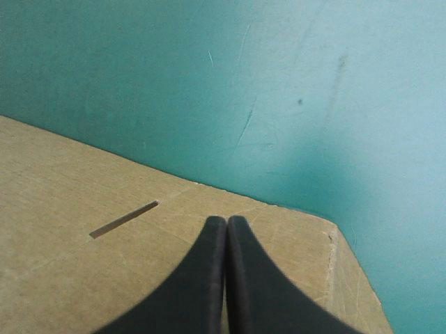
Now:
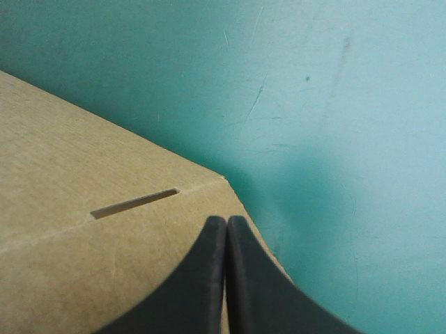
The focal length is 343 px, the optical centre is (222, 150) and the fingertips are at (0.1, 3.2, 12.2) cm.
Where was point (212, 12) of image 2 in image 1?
[196, 33]
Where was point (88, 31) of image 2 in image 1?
[68, 56]
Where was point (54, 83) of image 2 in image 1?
[35, 112]
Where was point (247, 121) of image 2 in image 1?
[236, 148]
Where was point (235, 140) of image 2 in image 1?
[226, 168]
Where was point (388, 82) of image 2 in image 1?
[389, 104]
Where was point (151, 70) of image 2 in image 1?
[134, 95]
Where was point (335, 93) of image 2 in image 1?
[331, 117]
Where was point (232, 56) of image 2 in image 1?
[218, 78]
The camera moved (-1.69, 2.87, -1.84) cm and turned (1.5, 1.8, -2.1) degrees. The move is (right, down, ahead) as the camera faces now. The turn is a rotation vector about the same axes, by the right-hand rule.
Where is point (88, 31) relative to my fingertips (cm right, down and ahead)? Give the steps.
Match in image 1: (68, 56)
Lens distortion: small
Without the rotation = (68, 56) rotated by (-1.5, -1.8, 2.1) degrees = (59, 58)
Parallax in x = 59 − 88 = -29 px
Pixels from centre = 59 − 222 = -163 px
Depth = (focal length × move right − pixels from centre × move ahead) ÷ parallax = (343 × (-1.69) − (-163) × (-1.84)) ÷ (-29) = (-579.67 − 299.92) ÷ (-29) = -879.59 ÷ (-29) = 30.3 cm
Right of the camera ≈ -11.7 cm
Down from the camera ≈ -10.4 cm
Offset = (right, down, depth) − fingertips = (-11.7, -10.4, 30.3) − (0.1, 3.2, 12.2) = (-11.8, -13.6, 18.1) cm
Would closing now pinch that exact spot? no
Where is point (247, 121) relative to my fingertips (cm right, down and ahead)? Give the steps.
Match in image 1: (236, 148)
Lens distortion: small
Without the rotation = (236, 148) rotated by (-1.5, -1.8, 2.1) degrees = (225, 157)
Parallax in y = 157 − 121 = 36 px
Pixels from centre = 157 − 150 = 7 px
Depth = (focal length × move down − pixels from centre × move ahead) ÷ parallax = (343 × 2.87 − 7 × (-1.84)) ÷ 36 = (984.41 − (-12.88)) ÷ 36 = 997.29 ÷ 36 = 27.7 cm
Right of the camera = (x − centre x) × depth ÷ focal length = (247 − 222) × 27.7 ÷ 343 = 2.0 cm
Down from the camera = (y − centre y) × depth ÷ focal length = (121 − 150) × 27.7 ÷ 343 = -2.3 cm
Offset = (right, down, depth) − fingertips = (2.0, -2.3, 27.7) − (0.1, 3.2, 12.2) = (1.9, -5.5, 15.5) cm
Would closing now pinch that exact spot? no
